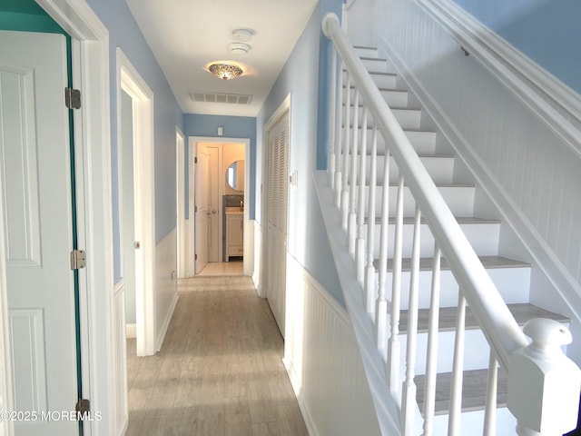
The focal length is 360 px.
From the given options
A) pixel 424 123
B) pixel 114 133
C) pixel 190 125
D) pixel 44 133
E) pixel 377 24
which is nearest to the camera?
pixel 44 133

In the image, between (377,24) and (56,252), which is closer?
(56,252)

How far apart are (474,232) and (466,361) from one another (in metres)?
0.63

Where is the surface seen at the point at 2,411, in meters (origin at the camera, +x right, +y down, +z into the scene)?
(-0.76, 0.51, 0.95)

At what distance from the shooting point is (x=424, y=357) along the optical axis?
1346mm

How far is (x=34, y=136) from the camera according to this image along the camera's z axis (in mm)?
1604

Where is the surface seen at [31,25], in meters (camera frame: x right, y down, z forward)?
(-1.18, -0.87, 1.63)

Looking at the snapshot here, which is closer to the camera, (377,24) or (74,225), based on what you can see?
(74,225)

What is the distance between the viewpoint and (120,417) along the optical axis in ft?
6.56

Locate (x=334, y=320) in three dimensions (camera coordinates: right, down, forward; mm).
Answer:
(218, 506, 1776)

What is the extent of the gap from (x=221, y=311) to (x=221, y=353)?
1.01 m

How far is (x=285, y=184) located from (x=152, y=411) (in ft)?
6.61

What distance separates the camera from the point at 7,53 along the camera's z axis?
157 centimetres

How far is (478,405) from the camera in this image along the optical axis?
1.13 metres

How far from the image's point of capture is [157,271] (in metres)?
3.13

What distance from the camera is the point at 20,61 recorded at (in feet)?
5.16

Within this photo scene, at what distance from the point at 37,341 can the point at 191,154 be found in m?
3.84

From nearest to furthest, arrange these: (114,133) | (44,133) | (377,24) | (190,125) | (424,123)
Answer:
(44,133)
(114,133)
(424,123)
(377,24)
(190,125)

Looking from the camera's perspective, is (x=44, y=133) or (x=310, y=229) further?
(x=310, y=229)

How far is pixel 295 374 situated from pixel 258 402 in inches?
13.0

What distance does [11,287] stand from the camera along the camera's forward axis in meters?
1.64

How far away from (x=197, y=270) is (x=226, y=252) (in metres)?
1.04

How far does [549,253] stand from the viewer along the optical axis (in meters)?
1.45
